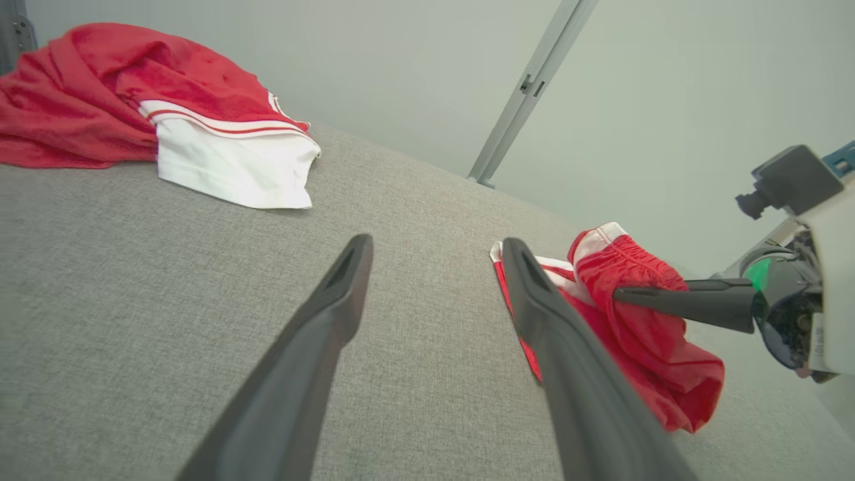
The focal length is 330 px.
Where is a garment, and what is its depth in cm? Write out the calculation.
Pixel: (672, 371)
Edge pixels: (580, 233), (715, 407)
Size in pixels = sqrt((715 - 580)^2 + (407 - 233)^2) = 220 px
True size: about 15.8 cm
Distance = focal length * true size / size in pixels = 330 * 15.8 / 220 = 23.7 cm
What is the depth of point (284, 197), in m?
0.249
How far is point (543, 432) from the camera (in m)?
0.204
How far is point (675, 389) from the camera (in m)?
0.238
